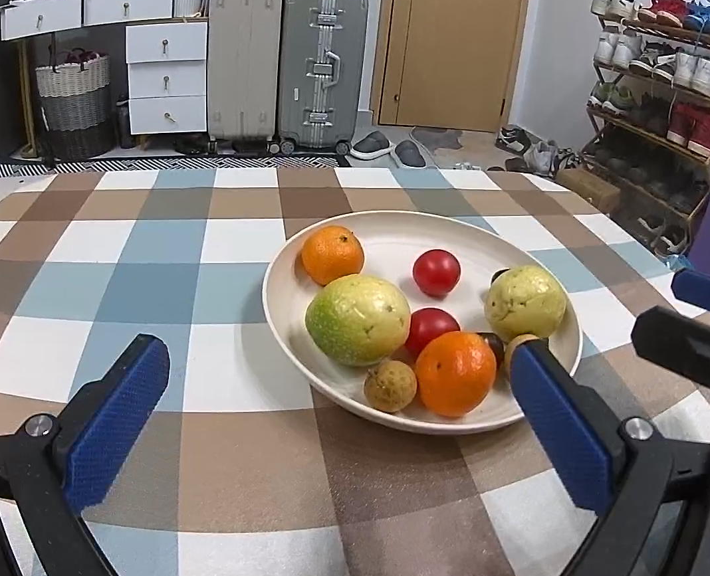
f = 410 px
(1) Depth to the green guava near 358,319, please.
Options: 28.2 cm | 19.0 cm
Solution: 19.0 cm
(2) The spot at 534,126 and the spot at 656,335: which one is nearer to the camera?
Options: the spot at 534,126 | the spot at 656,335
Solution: the spot at 656,335
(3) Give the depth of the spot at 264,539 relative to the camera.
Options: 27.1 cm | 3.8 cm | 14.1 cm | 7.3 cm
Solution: 14.1 cm
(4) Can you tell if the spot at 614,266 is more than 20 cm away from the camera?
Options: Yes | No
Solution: Yes
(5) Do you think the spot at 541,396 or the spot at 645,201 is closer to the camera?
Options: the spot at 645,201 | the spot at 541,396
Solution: the spot at 541,396
